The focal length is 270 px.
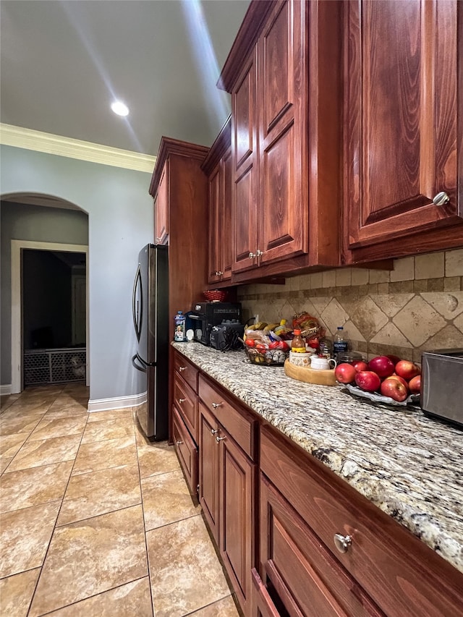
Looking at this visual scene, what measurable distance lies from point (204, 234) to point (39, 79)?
1650mm

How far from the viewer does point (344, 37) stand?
35.5 inches

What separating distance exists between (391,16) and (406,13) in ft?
0.18

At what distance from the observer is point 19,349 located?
3514mm

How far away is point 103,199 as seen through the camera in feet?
9.70

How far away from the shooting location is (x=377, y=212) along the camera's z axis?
79 centimetres

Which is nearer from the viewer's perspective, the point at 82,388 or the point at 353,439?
the point at 353,439

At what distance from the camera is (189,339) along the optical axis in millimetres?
2189

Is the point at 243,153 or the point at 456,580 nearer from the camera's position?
the point at 456,580

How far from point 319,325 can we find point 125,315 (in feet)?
7.80

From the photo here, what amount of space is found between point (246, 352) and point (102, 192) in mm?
2586

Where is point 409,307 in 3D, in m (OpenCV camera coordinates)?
(0.65, -0.01, 0.98)

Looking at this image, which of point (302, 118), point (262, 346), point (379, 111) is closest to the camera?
point (379, 111)

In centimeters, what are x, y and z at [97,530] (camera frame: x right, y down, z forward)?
(-69, 115, 138)

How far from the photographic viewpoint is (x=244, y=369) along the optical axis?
1.18 metres

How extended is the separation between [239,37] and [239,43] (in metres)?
0.02

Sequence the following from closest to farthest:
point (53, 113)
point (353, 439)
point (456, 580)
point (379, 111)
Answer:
point (456, 580)
point (353, 439)
point (379, 111)
point (53, 113)

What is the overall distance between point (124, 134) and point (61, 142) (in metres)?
0.69

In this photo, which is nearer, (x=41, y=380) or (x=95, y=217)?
(x=95, y=217)

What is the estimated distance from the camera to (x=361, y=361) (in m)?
1.00

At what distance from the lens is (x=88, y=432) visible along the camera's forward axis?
2.48 m

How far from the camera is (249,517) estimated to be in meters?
0.86

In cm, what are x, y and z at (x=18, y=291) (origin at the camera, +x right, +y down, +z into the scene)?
(-278, -22, 349)
